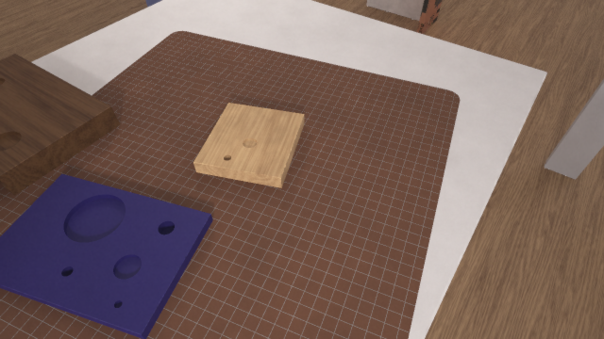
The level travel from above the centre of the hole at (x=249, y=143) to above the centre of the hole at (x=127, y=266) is 15.8 centimeters.
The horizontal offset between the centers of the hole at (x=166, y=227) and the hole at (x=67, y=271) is 7.8 centimeters.
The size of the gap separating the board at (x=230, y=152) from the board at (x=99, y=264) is 4.7 centimeters.
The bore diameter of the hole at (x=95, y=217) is 5.0 centimeters.
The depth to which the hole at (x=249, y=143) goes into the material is 0.3 centimeters.
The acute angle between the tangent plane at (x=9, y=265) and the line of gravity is 90°.
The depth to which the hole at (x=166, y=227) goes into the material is 0.9 centimeters.
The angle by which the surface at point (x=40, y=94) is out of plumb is 90°.
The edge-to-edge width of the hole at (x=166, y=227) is 1.4 centimeters.
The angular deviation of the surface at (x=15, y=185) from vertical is 0°.
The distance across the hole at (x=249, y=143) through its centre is 1.4 centimeters.
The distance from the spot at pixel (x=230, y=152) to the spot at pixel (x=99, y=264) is 14.9 centimeters.
